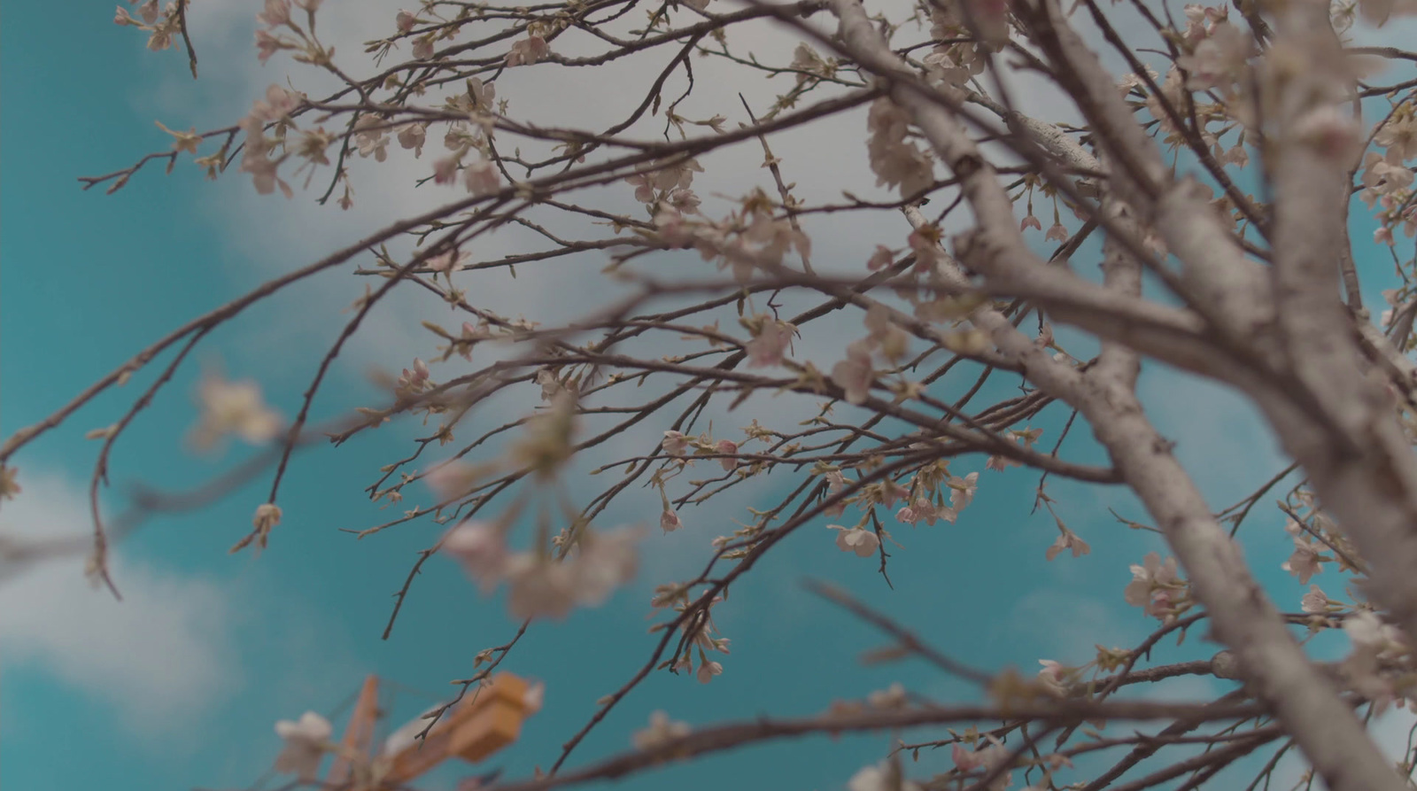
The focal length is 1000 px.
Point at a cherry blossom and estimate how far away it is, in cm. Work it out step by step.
Pixel: (896, 151)
Opposite edges: (875, 101), (914, 193)
Apparent size = √((914 - 875)² + (193 - 101)²) = 100 px
True size ≈ 5.8 cm
Distance from the camera = focal length × true size / apparent size = 1000 × 5.8 / 100 = 58.0 cm
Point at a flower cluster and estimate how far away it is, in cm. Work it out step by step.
Pixel: (545, 571)
Opposite edges: (443, 550), (634, 576)
Apparent size = √((634 - 443)² + (576 - 550)²) = 193 px
True size ≈ 6.5 cm
Distance from the camera = focal length × true size / apparent size = 1000 × 6.5 / 193 = 33.7 cm
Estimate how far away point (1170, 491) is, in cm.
43.3
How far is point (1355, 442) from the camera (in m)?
0.352
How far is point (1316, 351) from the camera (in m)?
0.366
